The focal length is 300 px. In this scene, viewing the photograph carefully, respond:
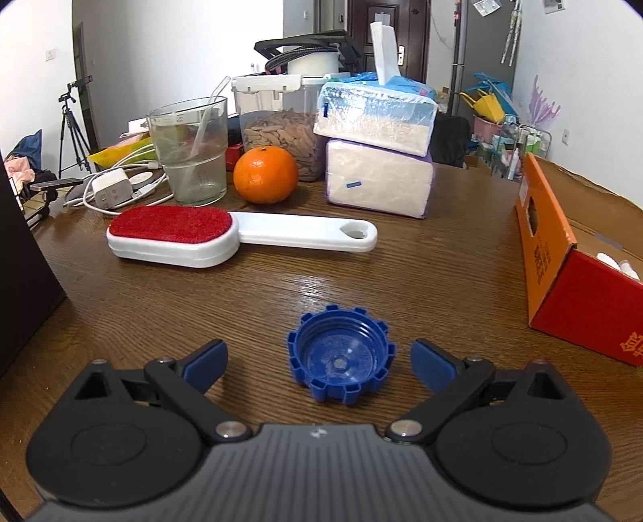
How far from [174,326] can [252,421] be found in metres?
0.085

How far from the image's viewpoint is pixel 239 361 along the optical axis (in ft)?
0.530

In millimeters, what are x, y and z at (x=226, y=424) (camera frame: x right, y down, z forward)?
(-22, 36, 60)

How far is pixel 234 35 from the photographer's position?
1.933 meters

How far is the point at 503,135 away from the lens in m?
1.664

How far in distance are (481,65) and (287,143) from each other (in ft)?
9.167

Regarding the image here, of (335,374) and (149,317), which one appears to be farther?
(149,317)

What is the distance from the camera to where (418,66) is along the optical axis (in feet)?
11.318

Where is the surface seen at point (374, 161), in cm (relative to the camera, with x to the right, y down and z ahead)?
(4.8, -9.5, 25.5)

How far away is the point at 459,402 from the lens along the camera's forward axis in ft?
0.224

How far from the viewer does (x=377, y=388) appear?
137mm

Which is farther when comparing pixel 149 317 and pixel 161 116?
pixel 161 116

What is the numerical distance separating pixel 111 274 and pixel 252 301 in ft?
0.454

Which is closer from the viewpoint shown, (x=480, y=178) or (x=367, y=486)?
(x=367, y=486)

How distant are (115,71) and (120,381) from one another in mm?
4001

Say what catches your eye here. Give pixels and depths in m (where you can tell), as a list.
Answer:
- snack jar (281, 128): 0.306 m
- blue ribbed bottle cap (340, 355): 0.158 m
- glass cup (188, 152)

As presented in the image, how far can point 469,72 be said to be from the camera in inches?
81.25

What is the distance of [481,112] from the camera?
195.5 cm
